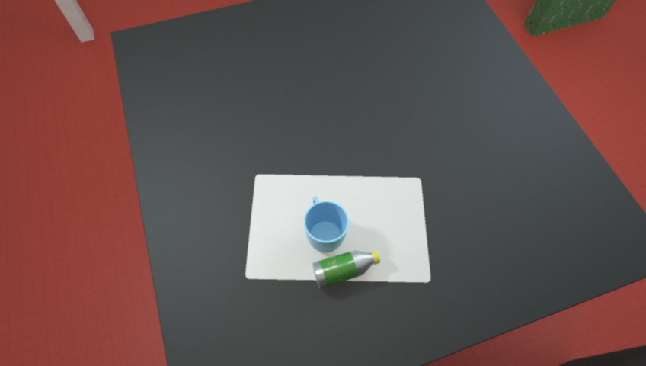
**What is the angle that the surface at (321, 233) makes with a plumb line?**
90°

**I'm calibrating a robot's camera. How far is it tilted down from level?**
62°

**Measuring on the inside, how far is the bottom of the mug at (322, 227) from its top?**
9cm

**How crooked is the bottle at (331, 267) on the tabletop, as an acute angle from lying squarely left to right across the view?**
18°

